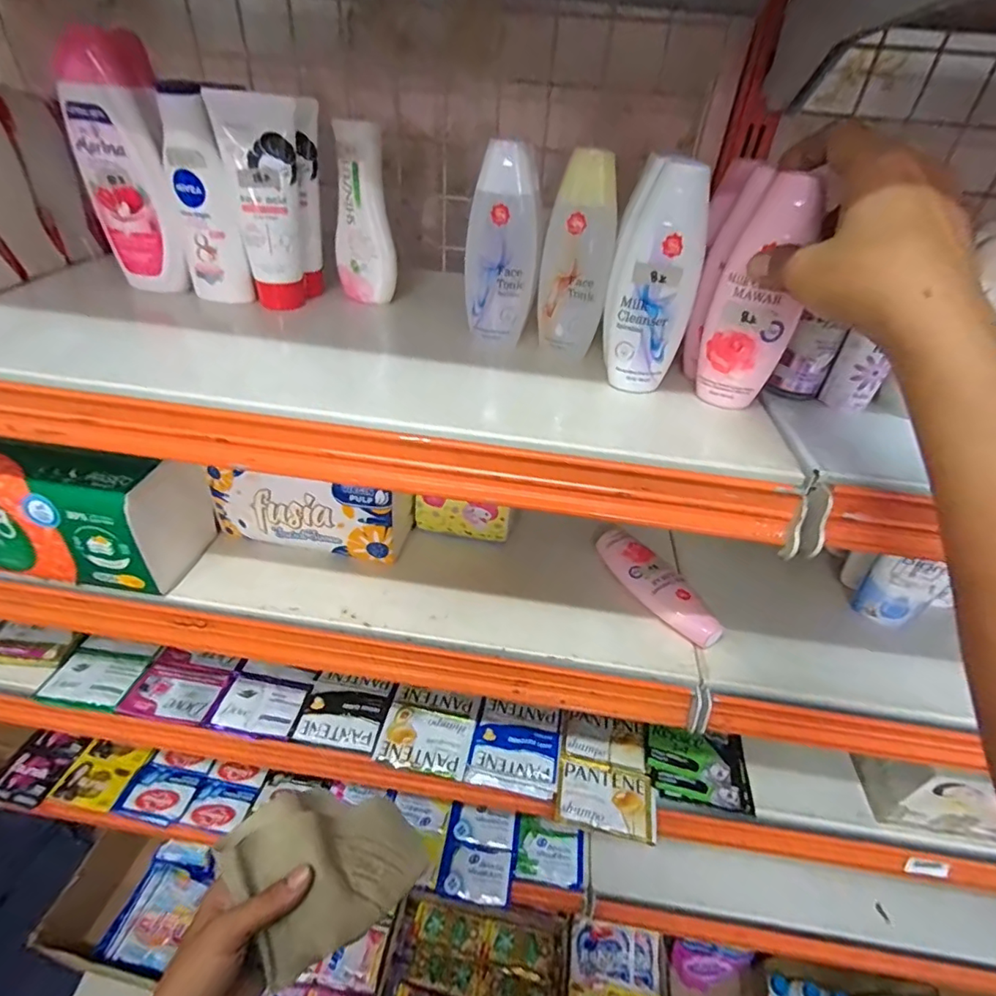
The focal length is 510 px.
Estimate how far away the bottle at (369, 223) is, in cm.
44.1
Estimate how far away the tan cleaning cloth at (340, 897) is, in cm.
37.4
